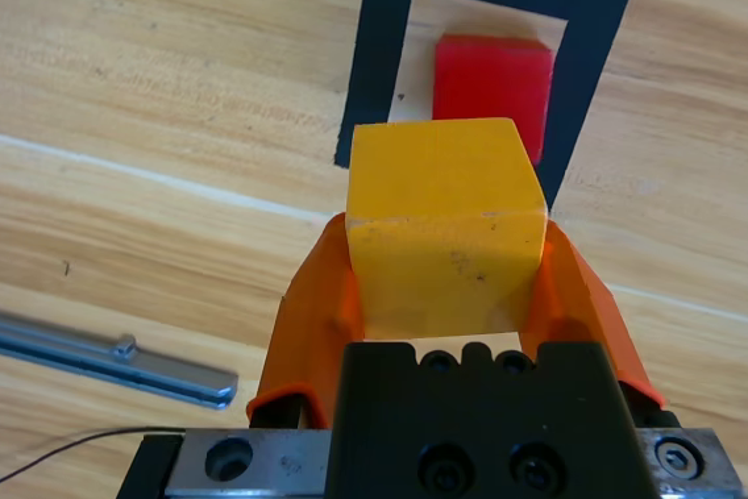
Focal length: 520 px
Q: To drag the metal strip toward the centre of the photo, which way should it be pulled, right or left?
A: right
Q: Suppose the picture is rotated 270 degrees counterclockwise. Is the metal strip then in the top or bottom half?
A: top
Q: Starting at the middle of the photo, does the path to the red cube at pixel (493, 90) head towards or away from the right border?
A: towards
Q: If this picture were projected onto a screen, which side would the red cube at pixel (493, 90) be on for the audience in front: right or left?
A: right
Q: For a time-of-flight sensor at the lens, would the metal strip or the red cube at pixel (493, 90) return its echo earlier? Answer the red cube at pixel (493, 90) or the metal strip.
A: the red cube
